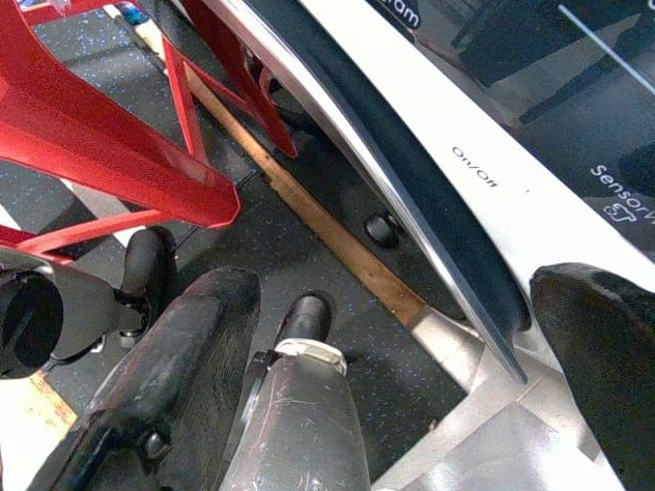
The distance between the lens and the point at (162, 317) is 7.1 cm.
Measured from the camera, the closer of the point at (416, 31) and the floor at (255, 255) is the point at (416, 31).
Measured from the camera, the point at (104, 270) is 68.7 cm away.
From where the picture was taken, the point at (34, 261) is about 35.7 cm away.
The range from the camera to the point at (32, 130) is 29.0 cm.
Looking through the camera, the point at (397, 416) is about 65.9 cm away.
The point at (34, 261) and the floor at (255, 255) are 33.8 cm apart.
